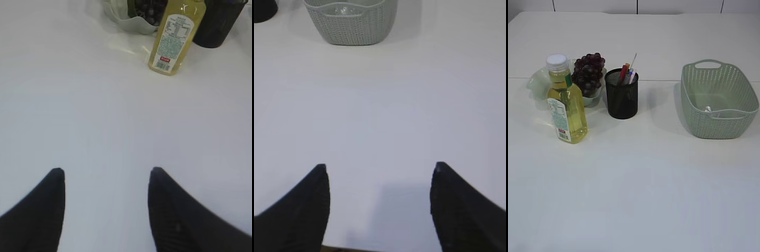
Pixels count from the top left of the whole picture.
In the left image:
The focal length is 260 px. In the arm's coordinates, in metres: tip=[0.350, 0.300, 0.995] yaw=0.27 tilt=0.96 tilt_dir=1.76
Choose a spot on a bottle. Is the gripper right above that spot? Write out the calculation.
Bottle: at (175, 37)
Where the gripper would land: (81, 251)
Offset right in the image ≈ 0.134 m
Offset up in the image ≈ 0.313 m
Image right, in the arm's axes = (cos(yaw), sin(yaw)) = (cos(0.27), sin(0.27)) = (0.964, 0.267)
Image up, in the arm's axes = (-sin(yaw), cos(yaw)) = (-0.267, 0.964)
Move = offset right × image right + offset up × image up = 0.134 × (0.964, 0.267) + 0.313 × (-0.267, 0.964) = (0.046, 0.338) m
Target = tip + move = (0.350, 0.300) + (0.046, 0.338) = (0.396, 0.638) m
Length of the move = √(0.046² + 0.338²) = 0.341 m
Lined up (within 0.02 m)? 0.341 ≥ 0.02, so no
